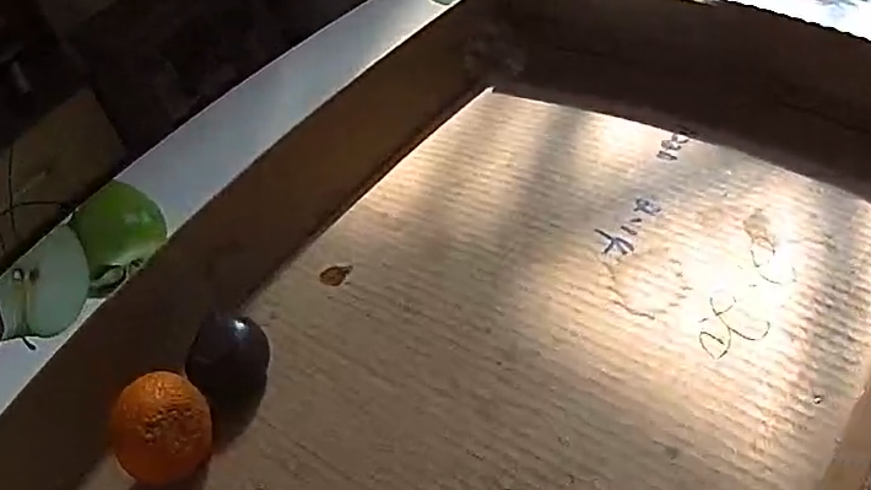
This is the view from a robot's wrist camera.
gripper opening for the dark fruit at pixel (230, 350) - 25 mm.
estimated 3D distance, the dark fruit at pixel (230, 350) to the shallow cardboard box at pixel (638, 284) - 126 mm.
